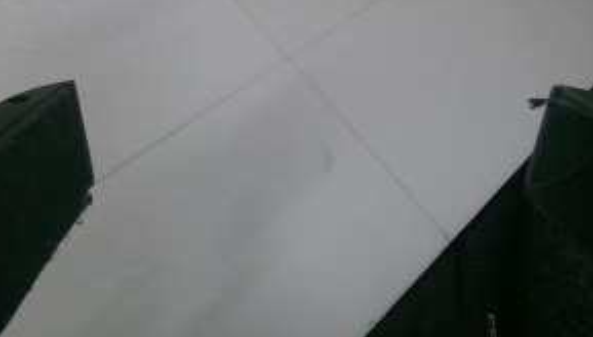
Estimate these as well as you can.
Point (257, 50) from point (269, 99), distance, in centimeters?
It's about 2.6 cm.
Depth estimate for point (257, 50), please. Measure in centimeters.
20.1 cm from the camera.
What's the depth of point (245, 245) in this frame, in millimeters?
Looks like 170 mm.
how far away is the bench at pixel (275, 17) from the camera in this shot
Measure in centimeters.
I'd estimate 20.9 cm.
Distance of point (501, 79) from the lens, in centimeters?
Roughly 23.2 cm.
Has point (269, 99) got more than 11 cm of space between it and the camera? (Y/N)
Y
